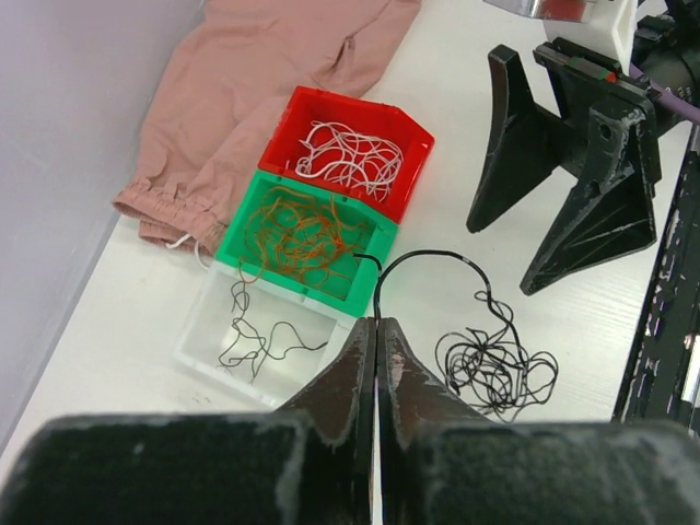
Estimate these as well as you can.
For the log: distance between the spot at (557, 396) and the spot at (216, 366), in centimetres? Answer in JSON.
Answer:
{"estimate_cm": 39.0}
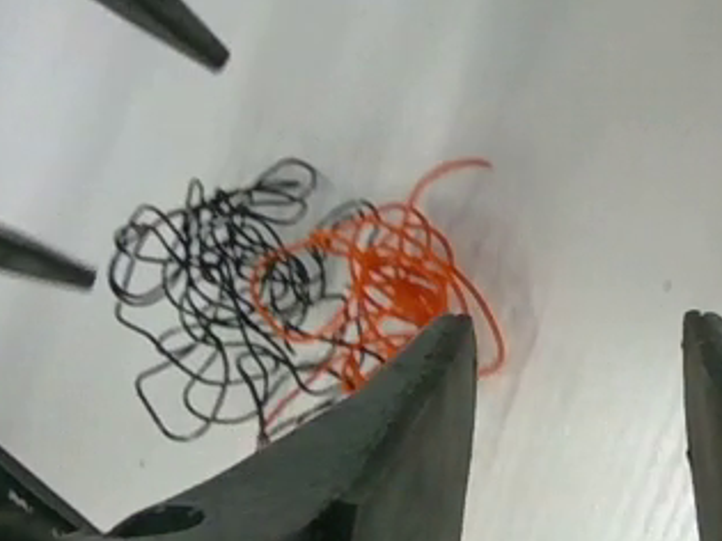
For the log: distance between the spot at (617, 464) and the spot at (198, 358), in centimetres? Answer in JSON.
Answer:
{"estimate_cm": 18.4}
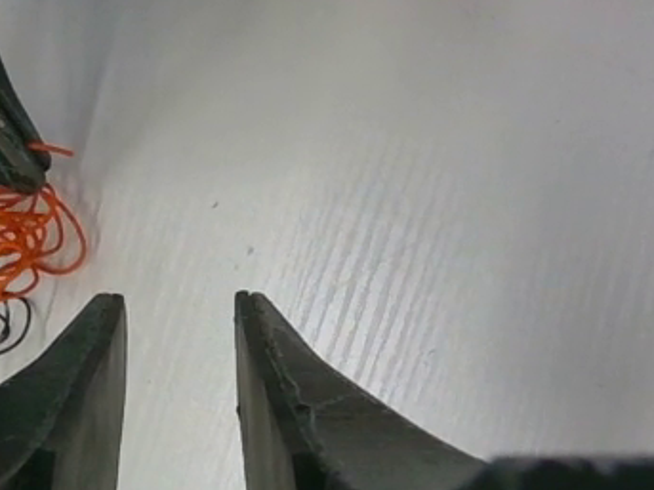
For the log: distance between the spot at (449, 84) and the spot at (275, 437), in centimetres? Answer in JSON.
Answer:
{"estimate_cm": 18.7}
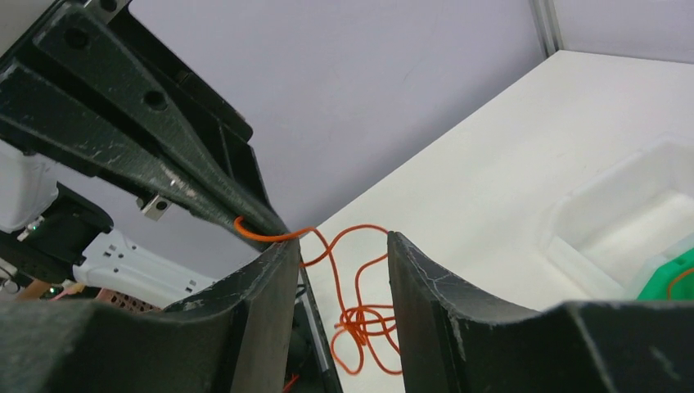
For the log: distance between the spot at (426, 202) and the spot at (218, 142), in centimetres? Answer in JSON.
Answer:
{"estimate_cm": 51.2}
